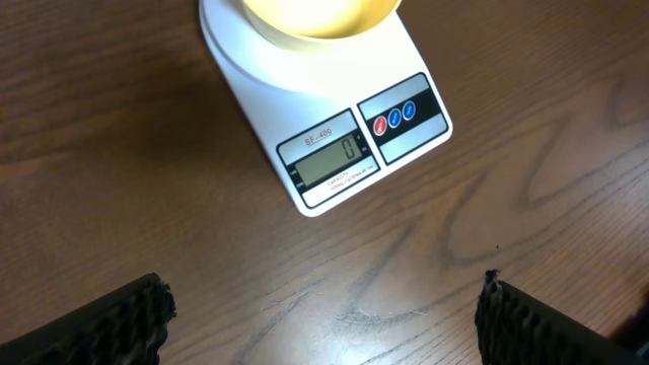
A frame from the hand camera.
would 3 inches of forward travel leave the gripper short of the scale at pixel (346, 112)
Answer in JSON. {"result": true}
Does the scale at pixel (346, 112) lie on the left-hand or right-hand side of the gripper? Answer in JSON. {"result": "right"}
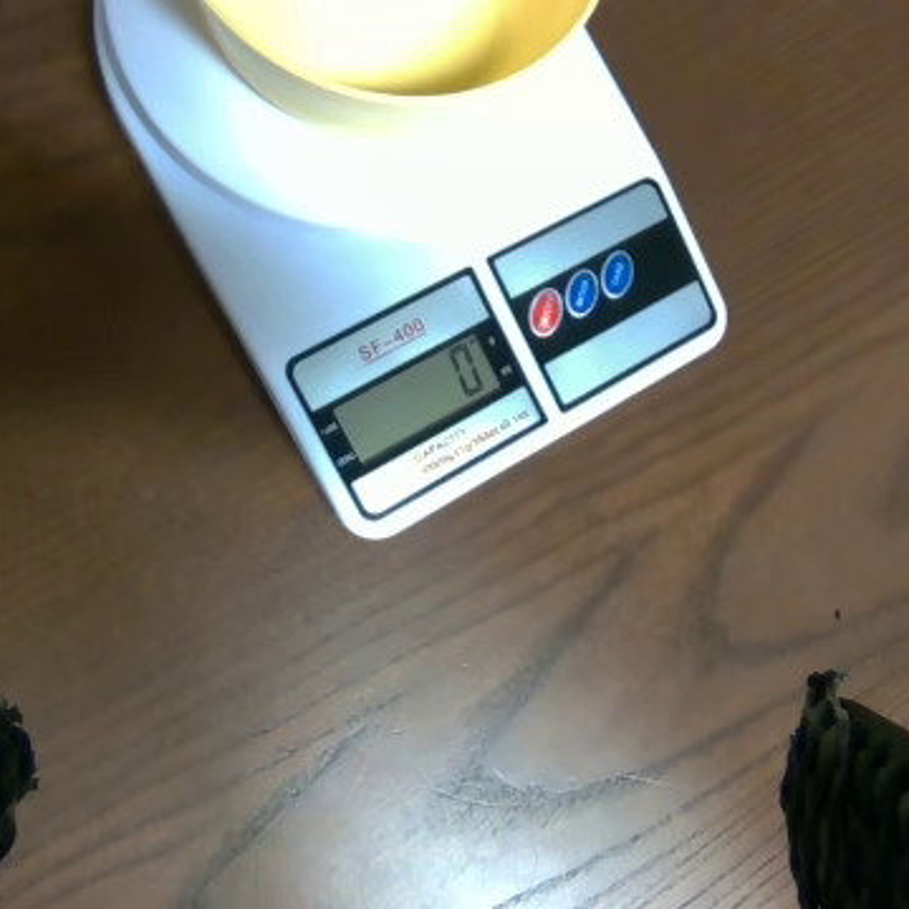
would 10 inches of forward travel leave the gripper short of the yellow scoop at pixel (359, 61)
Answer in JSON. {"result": false}
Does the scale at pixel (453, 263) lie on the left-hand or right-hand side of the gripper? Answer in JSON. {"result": "right"}
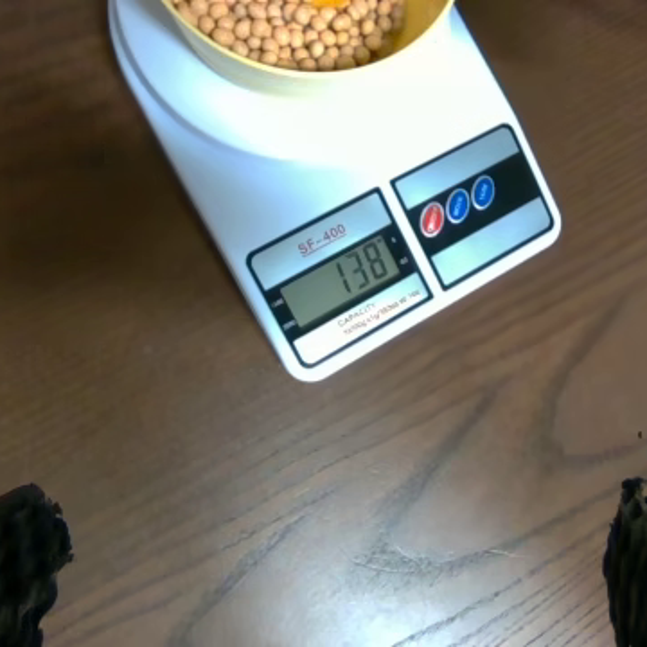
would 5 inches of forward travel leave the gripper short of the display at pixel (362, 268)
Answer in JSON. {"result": true}
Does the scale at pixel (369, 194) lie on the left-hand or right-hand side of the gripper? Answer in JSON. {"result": "right"}
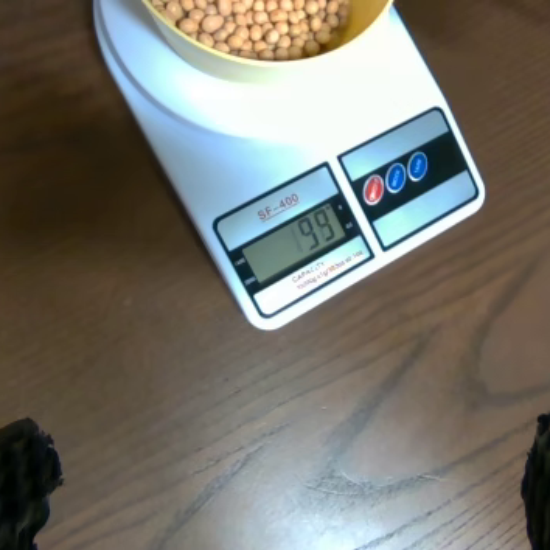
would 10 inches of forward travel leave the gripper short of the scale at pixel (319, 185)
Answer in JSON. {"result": false}
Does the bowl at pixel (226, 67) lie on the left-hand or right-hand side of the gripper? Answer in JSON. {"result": "left"}
